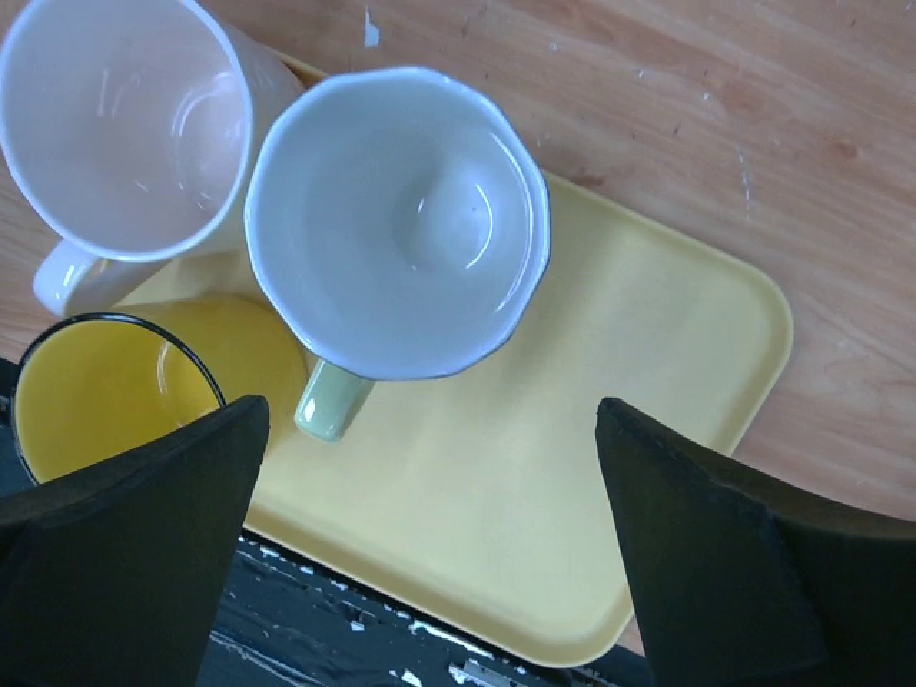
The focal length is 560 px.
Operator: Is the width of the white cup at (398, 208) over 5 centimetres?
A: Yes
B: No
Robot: A: Yes
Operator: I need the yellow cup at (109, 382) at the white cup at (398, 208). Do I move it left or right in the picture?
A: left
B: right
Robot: B: right
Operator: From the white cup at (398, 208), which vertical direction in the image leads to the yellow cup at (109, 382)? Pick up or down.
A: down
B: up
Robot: A: down
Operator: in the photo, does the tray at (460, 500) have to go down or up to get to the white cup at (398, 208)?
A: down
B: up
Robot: B: up
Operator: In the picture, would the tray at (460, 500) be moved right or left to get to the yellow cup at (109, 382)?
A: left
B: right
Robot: A: left
